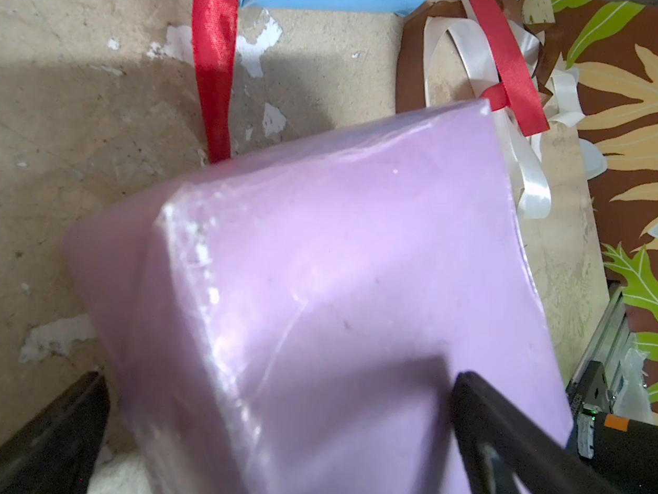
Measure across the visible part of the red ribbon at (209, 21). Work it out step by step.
Actual span ~ 1.9 cm
Endpoints: (192, 21), (237, 23)
Apparent span = sqrt((237 - 192)**2 + (23 - 21)**2) = 45 px
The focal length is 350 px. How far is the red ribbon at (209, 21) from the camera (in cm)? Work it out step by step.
Depth = focal length * actual span / apparent span = 350 * 1.9 / 45 = 14.8 cm
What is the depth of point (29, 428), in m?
0.073
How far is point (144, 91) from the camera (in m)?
0.131
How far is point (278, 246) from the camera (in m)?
0.073
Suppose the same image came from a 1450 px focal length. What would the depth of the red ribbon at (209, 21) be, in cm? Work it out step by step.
Depth = focal length * actual span / apparent span = 1450 * 1.9 / 45 = 61.2 cm
